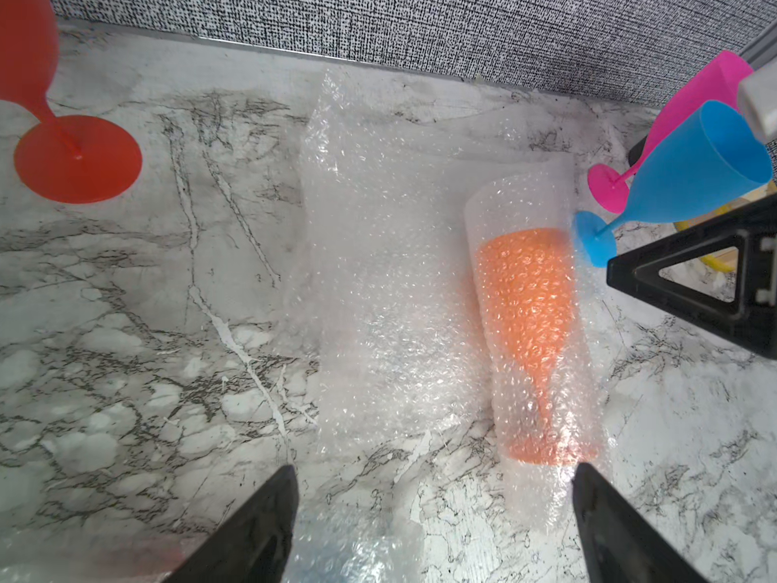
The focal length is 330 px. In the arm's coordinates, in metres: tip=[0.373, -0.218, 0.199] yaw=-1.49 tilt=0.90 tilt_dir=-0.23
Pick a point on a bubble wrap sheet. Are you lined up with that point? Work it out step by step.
Bubble wrap sheet: at (380, 294)
Where the gripper would land if lowered straight down: (344, 449)
Offset right in the image: about 0.021 m
Offset up in the image: about 0.121 m
Image right, in the arm's axes = (cos(yaw), sin(yaw)) = (cos(-1.49), sin(-1.49)) = (0.081, -0.997)
Image up, in the arm's axes = (-sin(yaw), cos(yaw)) = (0.997, 0.081)
Move = offset right * image right + offset up * image up = 0.021 * (0.081, -0.997) + 0.121 * (0.997, 0.081) = (0.122, -0.011) m
New position = tip + move = (0.373, -0.218) + (0.122, -0.011) = (0.495, -0.229) m
Distance to move = sqrt(0.122^2 + (-0.011)^2) = 0.122 m
Lined up (within 0.02 m)? 0.122 >= 0.02, so no
